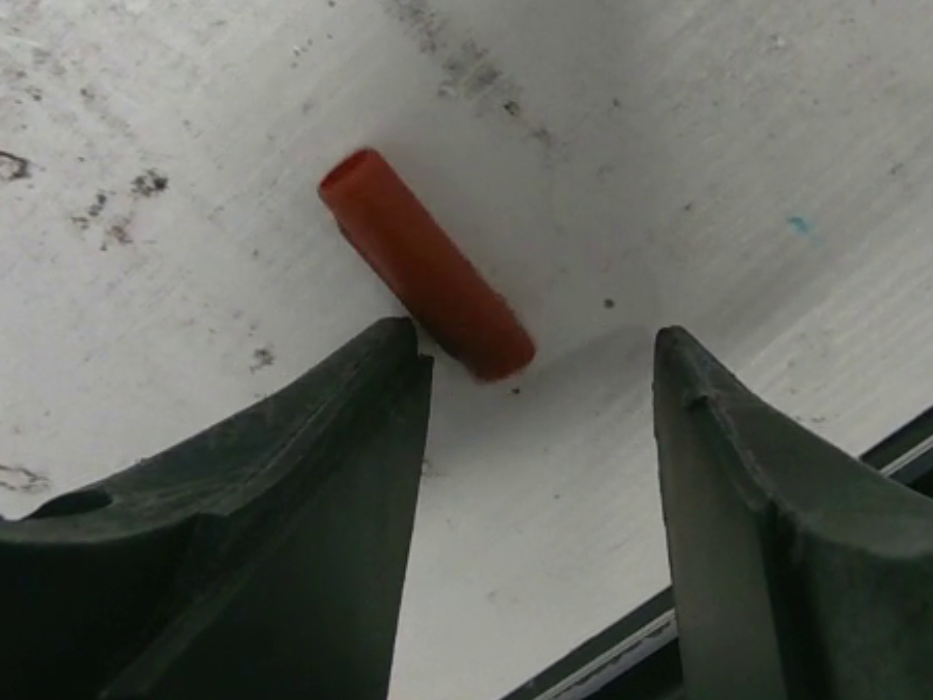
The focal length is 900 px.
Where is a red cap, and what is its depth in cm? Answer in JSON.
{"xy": [389, 226], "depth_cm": 13.8}
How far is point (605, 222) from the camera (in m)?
0.15
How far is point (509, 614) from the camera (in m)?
0.18
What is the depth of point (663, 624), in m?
0.19
